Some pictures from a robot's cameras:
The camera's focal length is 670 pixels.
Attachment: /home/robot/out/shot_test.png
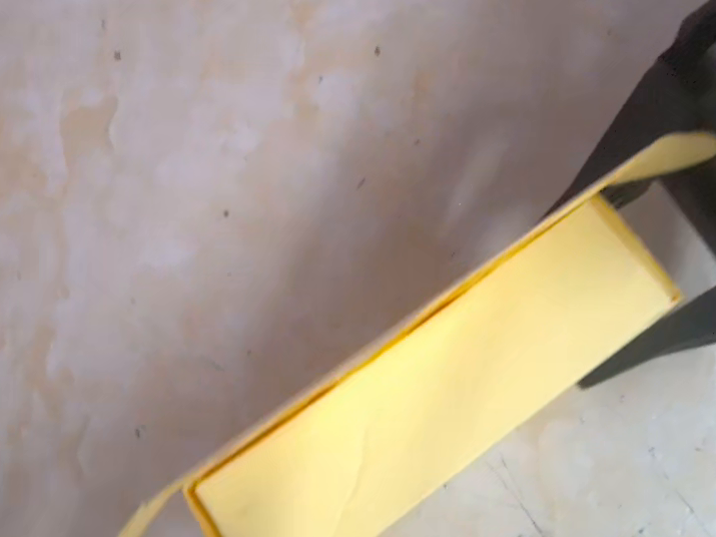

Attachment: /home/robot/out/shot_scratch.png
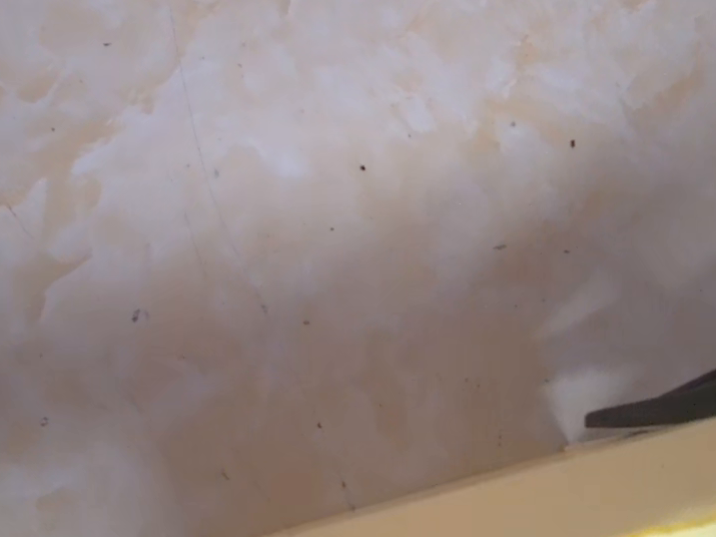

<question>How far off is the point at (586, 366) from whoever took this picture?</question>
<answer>about 11.2 in</answer>
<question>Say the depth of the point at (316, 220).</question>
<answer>about 10.2 in</answer>
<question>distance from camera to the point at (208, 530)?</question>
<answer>about 8.2 in</answer>
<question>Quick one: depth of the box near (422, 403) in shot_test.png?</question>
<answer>about 7.6 in</answer>
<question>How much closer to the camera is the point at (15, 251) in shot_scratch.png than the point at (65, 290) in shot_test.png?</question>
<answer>4.1 in</answer>
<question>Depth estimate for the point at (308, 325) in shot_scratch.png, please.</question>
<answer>about 9.6 in</answer>
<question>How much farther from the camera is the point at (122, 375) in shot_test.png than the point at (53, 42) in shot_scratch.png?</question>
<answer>2.5 in</answer>
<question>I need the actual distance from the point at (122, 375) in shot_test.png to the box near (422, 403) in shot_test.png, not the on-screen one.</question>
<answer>about 6.6 in</answer>
